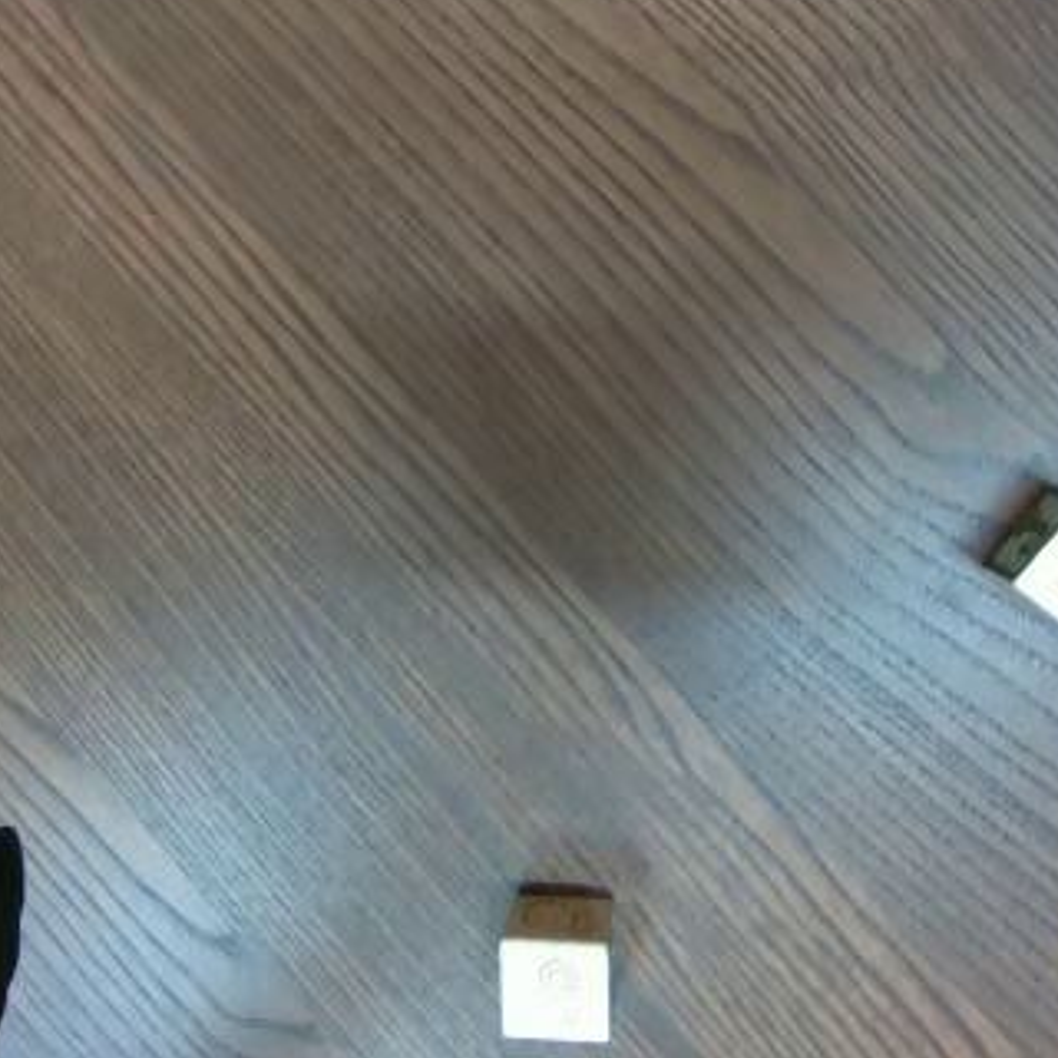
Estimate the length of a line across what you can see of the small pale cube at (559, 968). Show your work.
Real size ≈ 3.1 cm
Edges: (500, 968), (610, 968)
Size in the image = 610 - 500 = 110 px
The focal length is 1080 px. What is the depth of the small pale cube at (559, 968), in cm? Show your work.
Distance = focal length · real size / size in the image = 1080 · 3.1 / 110 = 30.4 cm
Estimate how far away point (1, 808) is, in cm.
36.0
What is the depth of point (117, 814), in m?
0.353
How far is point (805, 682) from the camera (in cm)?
31.5
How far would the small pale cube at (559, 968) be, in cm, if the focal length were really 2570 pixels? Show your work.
Distance = focal length · real size / size in the image = 2570 · 3.1 / 110 = 72.4 cm
